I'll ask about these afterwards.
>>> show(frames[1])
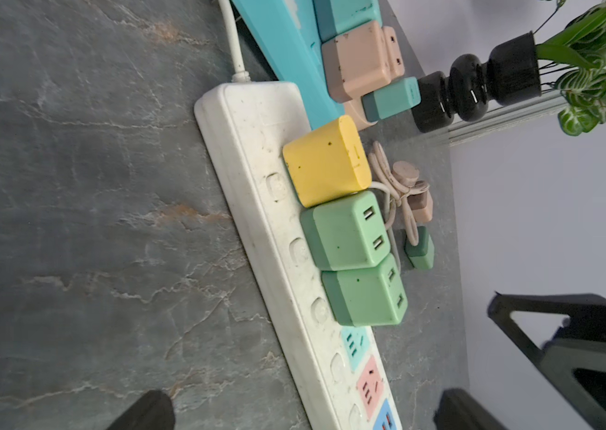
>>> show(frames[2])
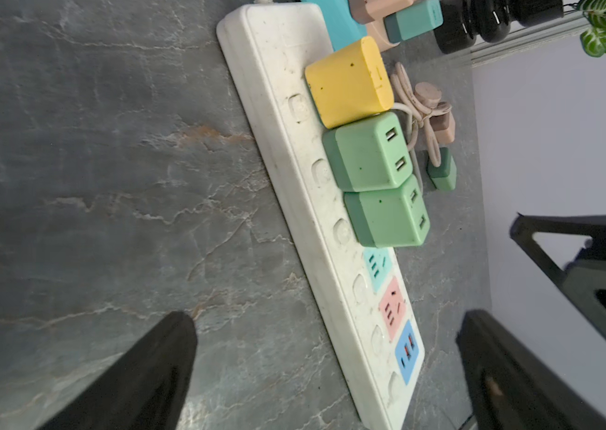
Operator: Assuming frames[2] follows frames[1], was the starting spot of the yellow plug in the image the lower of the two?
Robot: yes
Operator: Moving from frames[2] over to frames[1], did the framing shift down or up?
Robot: up
